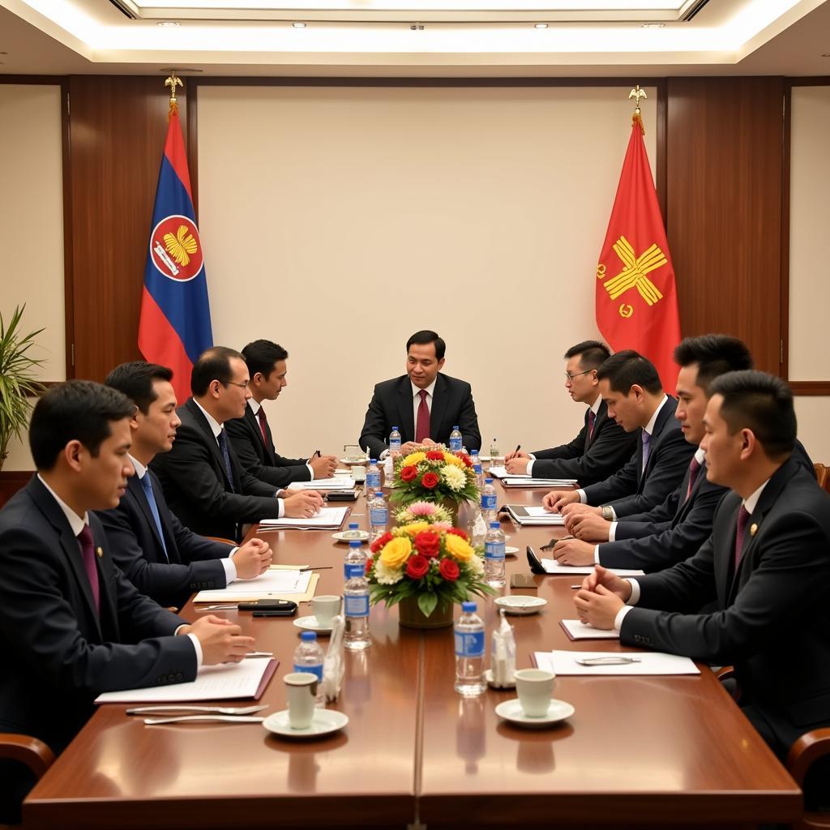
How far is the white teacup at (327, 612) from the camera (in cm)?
274.6
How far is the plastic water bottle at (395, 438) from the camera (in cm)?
617.6
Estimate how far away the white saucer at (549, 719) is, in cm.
212.5
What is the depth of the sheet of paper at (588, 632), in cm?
272.5
